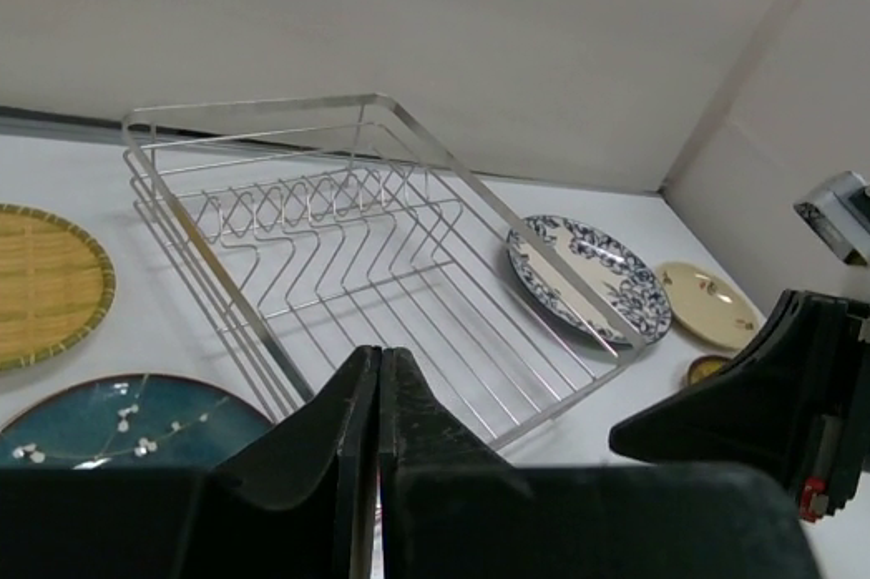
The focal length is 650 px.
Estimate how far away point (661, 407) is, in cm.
33.1
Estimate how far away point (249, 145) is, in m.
0.772
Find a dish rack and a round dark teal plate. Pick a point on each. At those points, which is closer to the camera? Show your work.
Dish rack: pixel (321, 226), depth ≈ 70.5 cm
Round dark teal plate: pixel (128, 418), depth ≈ 45.7 cm
Comparison: 45.7 < 70.5
Closer: round dark teal plate
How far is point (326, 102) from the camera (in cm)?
73.7
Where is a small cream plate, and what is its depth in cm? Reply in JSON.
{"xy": [711, 309], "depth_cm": 84.9}
